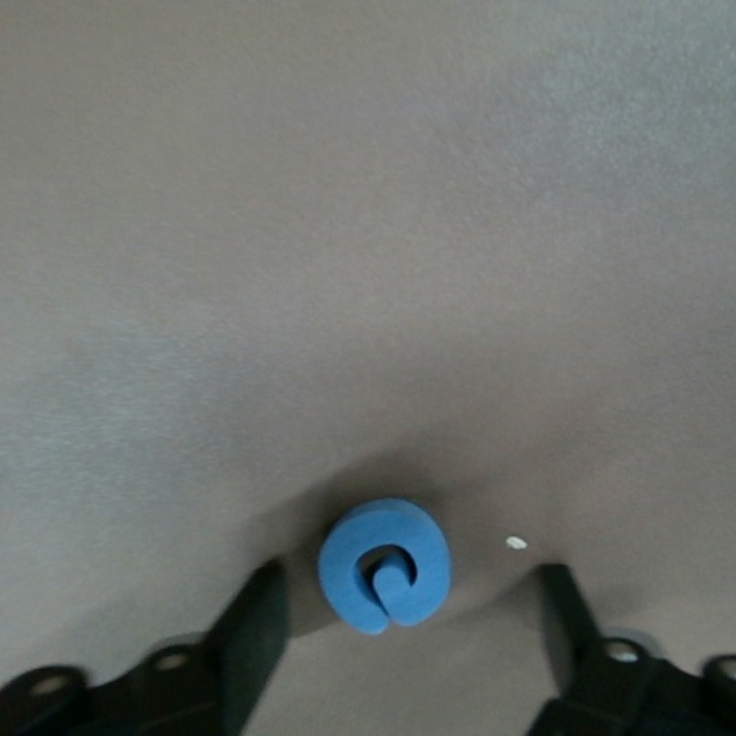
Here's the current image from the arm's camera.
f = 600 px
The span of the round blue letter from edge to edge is 0.031 meters.
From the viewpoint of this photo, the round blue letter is 0.139 meters away.
